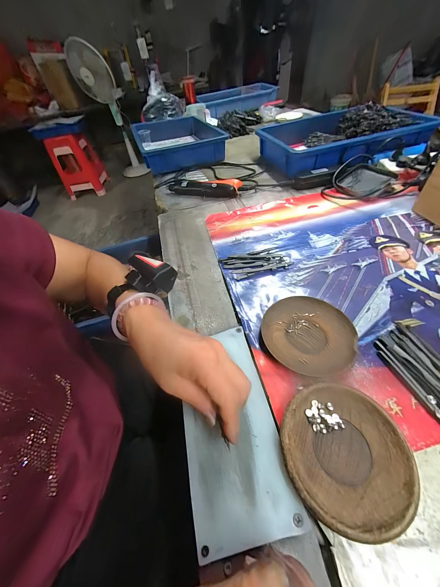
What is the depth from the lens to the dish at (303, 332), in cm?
28.9
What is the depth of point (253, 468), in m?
0.233
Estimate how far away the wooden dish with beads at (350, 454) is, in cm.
20.6
